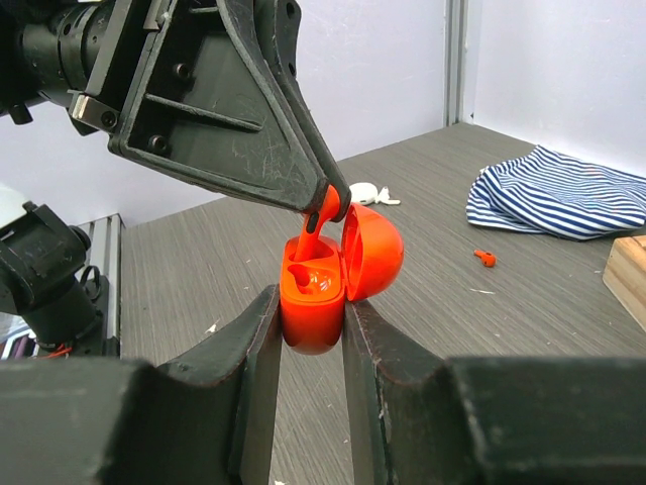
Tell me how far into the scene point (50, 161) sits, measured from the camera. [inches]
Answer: About 24.9 inches.
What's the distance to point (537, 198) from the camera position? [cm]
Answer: About 48.3 centimeters.
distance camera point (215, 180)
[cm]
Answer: About 14.3 centimeters.
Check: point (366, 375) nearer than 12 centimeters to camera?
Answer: Yes.
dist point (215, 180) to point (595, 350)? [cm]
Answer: About 35.4 centimeters.
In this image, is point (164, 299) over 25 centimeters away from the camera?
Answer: Yes.
